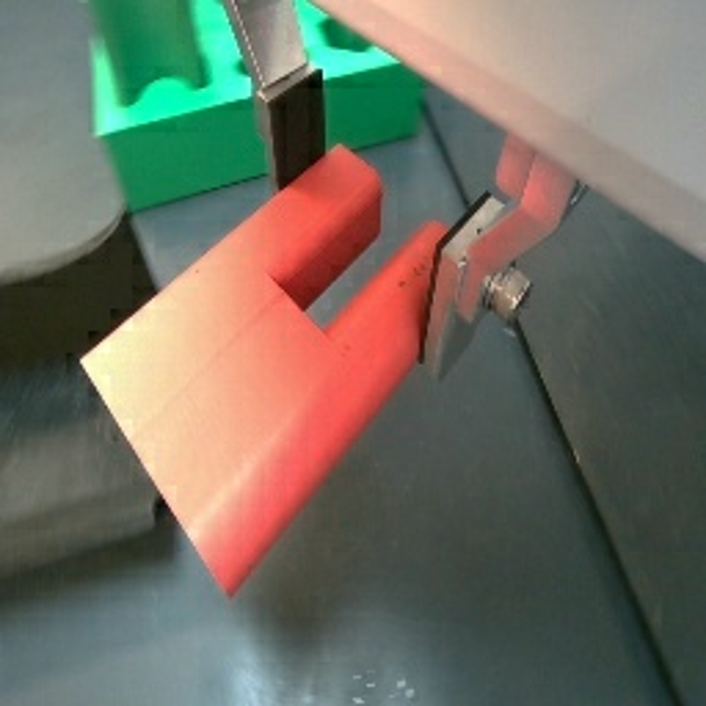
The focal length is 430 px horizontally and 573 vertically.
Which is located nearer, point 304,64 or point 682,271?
point 304,64

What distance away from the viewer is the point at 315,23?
331mm

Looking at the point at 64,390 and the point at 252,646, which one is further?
the point at 64,390

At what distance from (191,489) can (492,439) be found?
0.177m

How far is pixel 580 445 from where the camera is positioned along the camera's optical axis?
0.726ft

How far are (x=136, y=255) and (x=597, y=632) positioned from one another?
25.9cm

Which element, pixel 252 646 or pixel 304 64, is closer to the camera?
pixel 304 64

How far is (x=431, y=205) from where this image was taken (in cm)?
31.6

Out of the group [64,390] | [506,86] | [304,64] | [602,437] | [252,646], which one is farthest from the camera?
[64,390]

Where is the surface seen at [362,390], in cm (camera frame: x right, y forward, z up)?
(0.5, 12.4, -0.8)

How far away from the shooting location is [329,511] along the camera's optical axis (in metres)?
0.218

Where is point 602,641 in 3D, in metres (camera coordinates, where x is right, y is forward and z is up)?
(0.117, 0.193, -0.098)

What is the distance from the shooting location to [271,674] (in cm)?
18.7

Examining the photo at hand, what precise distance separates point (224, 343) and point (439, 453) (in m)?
0.145

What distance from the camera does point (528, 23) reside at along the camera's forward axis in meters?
0.062

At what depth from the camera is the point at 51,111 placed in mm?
363

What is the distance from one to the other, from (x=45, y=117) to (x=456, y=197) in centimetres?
34.3

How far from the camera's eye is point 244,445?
4.30 inches

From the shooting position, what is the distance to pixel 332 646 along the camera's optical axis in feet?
0.628

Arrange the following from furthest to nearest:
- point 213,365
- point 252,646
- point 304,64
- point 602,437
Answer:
point 602,437, point 252,646, point 304,64, point 213,365

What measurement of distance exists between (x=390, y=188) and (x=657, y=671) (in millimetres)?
261

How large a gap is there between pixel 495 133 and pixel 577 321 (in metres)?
0.124

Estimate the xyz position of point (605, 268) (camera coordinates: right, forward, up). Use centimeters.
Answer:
(13.9, 22.8, 3.4)
